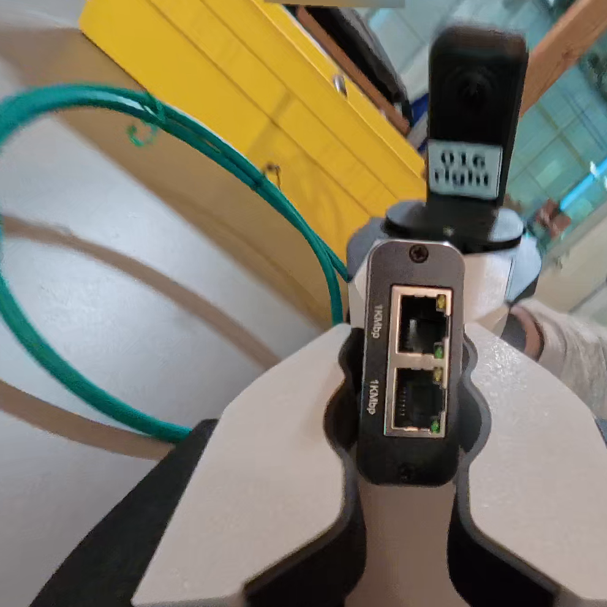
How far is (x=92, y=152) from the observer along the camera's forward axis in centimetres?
30.5

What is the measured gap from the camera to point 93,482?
156 mm

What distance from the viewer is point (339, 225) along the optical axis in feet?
1.437

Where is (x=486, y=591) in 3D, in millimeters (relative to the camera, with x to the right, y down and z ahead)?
(27, 42, 63)

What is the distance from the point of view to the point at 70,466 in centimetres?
15.6

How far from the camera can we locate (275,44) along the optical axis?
1.281 feet

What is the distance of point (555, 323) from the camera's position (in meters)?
0.377

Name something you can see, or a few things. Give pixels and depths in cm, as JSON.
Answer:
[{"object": "switch", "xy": [412, 367], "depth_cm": 10.5}]

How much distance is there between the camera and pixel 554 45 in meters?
2.516

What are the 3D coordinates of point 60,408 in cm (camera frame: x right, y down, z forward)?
(-7.0, 3.4, 16.9)

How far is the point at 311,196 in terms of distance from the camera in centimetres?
43.3
